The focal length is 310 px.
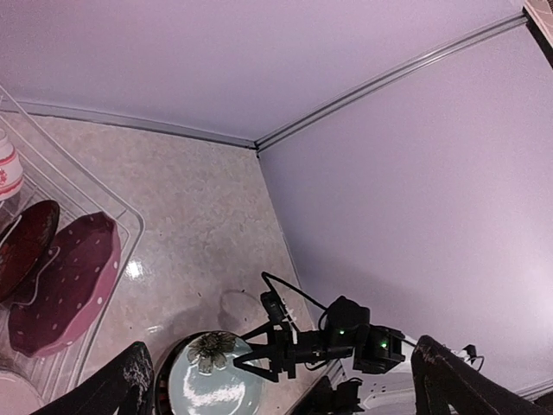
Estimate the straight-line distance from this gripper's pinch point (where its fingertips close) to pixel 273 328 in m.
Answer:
0.437

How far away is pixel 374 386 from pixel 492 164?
644 millimetres

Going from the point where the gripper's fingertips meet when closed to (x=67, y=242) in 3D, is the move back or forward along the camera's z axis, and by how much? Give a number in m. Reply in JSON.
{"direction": "forward", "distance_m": 0.237}

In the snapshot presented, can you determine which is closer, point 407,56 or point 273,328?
point 273,328

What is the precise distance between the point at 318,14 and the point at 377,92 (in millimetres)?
407

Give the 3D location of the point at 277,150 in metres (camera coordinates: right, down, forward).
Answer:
(0.001, -0.189, 0.985)

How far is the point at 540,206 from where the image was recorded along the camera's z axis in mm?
585

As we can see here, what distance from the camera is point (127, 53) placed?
0.401 metres

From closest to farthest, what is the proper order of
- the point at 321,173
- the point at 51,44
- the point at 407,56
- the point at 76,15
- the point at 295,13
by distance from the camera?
the point at 76,15 < the point at 51,44 < the point at 295,13 < the point at 407,56 < the point at 321,173

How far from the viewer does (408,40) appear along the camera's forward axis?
61.4 centimetres

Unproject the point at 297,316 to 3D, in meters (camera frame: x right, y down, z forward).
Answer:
(0.056, 0.299, 0.810)

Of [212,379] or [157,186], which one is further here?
[157,186]

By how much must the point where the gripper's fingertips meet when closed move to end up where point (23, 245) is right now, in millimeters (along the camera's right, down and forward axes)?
(-293, -8, 170)

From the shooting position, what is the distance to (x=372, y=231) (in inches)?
32.87

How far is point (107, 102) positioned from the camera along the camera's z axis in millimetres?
499

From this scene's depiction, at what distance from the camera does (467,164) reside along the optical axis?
69.0 cm

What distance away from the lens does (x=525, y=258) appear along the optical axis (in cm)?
60.8

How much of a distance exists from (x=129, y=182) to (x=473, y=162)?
809 millimetres

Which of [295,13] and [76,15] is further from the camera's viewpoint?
[295,13]

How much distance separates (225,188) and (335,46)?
42.5 centimetres

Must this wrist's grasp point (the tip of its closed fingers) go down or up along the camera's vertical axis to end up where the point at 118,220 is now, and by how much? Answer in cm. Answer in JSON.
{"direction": "up", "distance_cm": 3.0}

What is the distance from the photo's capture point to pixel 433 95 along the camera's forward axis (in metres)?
0.726

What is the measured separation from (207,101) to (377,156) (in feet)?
1.571

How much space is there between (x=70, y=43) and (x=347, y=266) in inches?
33.56

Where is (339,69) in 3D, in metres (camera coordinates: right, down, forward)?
(0.151, -0.338, 0.686)

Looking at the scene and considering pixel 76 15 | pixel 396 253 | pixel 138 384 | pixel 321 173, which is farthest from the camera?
pixel 321 173

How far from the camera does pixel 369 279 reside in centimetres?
84.1
